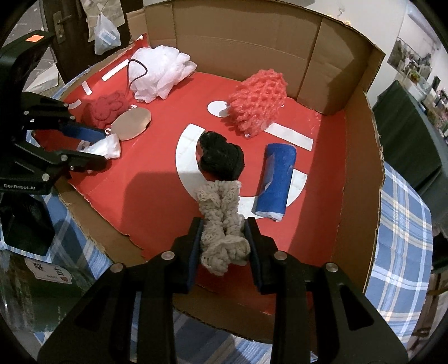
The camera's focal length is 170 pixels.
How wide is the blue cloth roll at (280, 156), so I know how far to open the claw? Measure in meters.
The width across the blue cloth roll at (280, 156) works out to 0.024 meters.
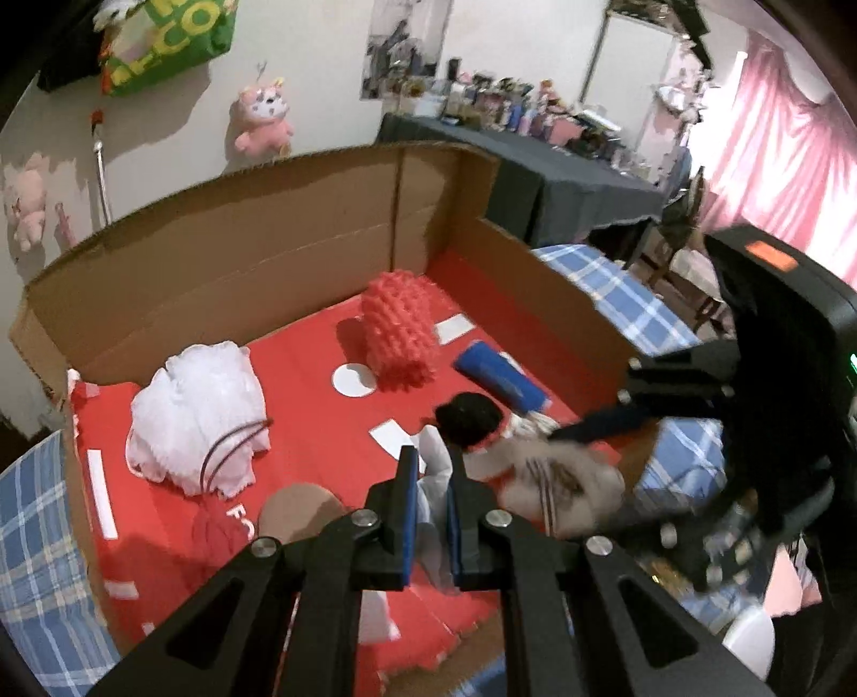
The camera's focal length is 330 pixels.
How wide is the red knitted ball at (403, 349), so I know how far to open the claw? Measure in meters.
The width across the red knitted ball at (403, 349) works out to 0.048 meters.
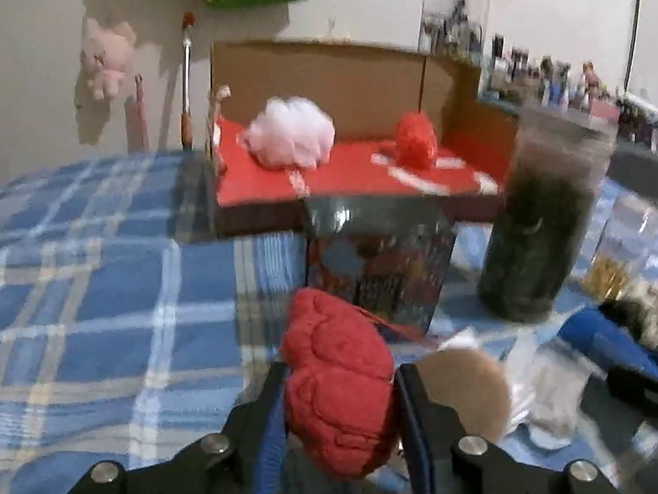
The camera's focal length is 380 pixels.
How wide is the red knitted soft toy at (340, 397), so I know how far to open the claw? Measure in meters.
The width across the red knitted soft toy at (340, 397) works out to 0.033 meters.
